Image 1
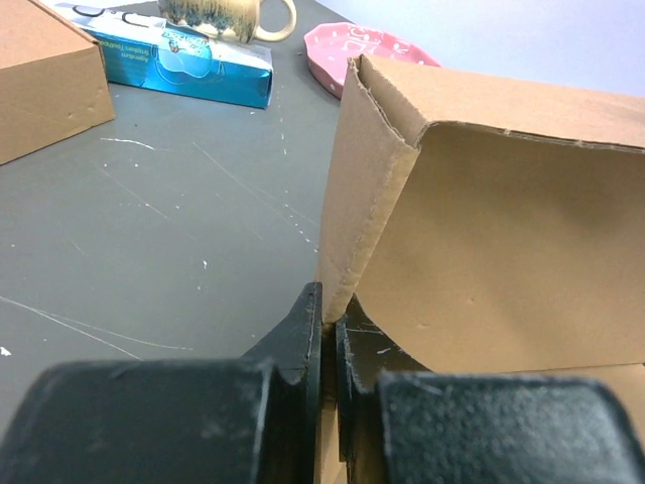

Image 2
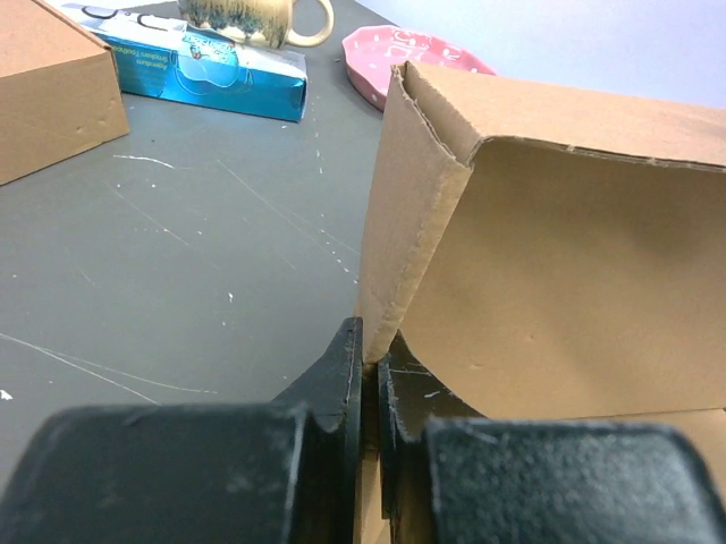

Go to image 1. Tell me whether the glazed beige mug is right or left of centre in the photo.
left
